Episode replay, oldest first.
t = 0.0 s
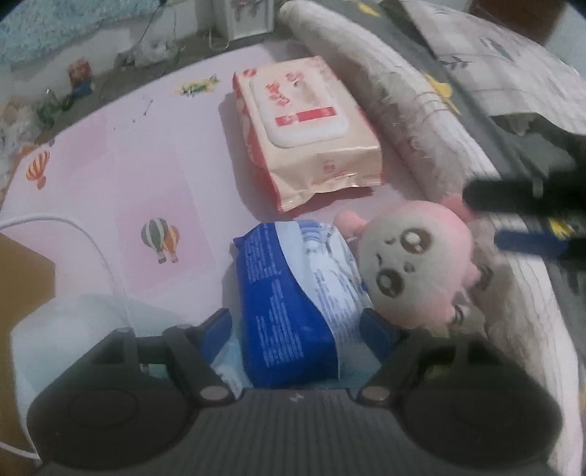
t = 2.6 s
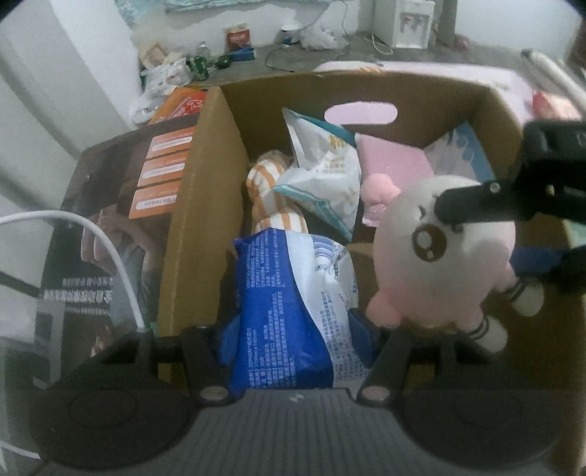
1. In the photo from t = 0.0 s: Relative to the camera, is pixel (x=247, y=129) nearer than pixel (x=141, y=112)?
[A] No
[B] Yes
B
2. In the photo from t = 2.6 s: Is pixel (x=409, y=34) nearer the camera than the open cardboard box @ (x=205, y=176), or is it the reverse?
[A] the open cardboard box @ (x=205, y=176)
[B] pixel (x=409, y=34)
A
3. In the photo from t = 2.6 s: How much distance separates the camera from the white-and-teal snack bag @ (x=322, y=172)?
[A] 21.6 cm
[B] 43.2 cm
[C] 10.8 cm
A
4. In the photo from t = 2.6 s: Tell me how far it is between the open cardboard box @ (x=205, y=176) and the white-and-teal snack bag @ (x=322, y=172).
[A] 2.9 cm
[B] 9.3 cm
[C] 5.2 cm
B
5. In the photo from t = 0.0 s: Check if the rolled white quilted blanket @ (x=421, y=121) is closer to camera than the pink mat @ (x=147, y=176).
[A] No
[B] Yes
B
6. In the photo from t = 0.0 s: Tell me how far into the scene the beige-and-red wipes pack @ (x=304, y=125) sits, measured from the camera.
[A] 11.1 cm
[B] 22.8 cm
B
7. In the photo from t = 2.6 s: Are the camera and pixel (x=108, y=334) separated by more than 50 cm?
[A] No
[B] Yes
A
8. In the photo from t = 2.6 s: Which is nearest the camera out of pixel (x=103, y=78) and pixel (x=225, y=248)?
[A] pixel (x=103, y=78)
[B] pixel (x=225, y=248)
B
